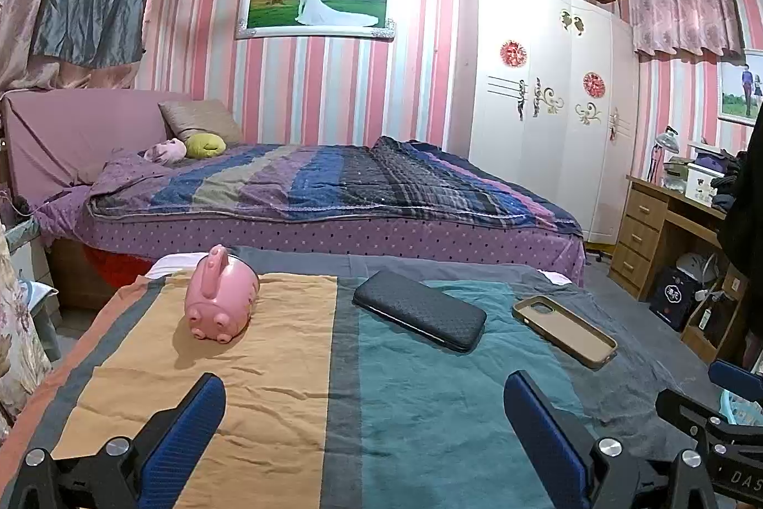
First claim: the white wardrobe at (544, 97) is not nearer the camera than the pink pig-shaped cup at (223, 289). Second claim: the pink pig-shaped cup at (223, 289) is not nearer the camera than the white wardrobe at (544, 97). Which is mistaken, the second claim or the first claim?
the second claim
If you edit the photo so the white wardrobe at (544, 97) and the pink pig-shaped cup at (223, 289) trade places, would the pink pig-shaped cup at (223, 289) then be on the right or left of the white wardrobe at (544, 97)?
right
